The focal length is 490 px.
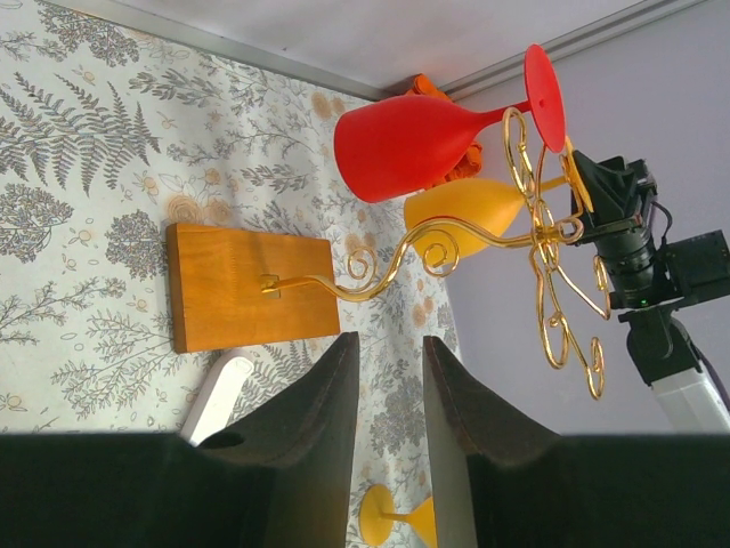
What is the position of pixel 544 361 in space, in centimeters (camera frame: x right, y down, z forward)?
(33.5, 16.2, 88.7)

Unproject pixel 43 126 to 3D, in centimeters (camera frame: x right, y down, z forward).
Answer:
(-25.5, -11.8, 40.7)

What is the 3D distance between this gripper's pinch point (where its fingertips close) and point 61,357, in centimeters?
34.1

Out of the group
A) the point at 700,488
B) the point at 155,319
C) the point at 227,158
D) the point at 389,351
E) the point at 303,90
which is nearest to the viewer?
the point at 700,488

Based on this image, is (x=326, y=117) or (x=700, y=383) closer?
(x=700, y=383)

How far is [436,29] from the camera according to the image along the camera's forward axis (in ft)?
2.21

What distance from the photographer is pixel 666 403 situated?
0.50 m

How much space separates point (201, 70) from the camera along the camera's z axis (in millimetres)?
540

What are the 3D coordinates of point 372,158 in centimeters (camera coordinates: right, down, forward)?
(0.7, -9.2, 39.2)

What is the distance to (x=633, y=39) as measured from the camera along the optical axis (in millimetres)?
737

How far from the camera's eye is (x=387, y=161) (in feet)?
1.27

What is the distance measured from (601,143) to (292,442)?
851 mm

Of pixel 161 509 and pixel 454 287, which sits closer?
pixel 161 509

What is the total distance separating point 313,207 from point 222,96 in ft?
0.55

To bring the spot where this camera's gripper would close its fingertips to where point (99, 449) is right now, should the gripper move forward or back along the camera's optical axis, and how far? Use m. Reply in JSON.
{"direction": "back", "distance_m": 0.115}

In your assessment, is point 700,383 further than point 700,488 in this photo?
Yes

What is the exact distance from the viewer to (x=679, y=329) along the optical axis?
0.49 meters

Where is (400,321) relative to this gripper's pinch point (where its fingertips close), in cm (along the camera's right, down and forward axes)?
(4.9, 5.3, 61.5)

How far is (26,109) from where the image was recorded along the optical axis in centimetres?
40.0

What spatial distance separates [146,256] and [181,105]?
0.17 metres

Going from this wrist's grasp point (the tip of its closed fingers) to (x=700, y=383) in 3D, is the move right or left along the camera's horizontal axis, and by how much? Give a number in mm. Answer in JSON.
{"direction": "right", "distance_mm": 339}

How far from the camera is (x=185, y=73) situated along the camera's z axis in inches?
20.62

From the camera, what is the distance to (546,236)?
355 millimetres

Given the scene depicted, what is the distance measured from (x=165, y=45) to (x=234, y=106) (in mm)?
90

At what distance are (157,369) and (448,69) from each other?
0.66m

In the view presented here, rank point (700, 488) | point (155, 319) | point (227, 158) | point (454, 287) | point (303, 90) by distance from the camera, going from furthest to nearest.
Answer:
point (454, 287) → point (303, 90) → point (227, 158) → point (155, 319) → point (700, 488)

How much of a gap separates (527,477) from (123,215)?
468 mm
